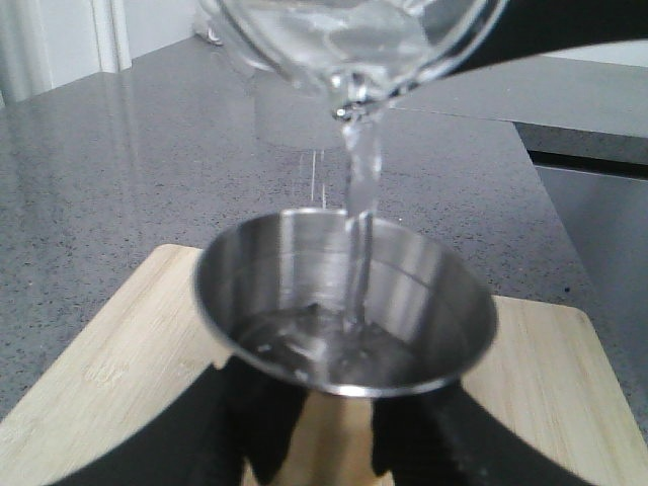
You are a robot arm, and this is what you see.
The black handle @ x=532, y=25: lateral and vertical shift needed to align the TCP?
35 mm right, 73 mm up
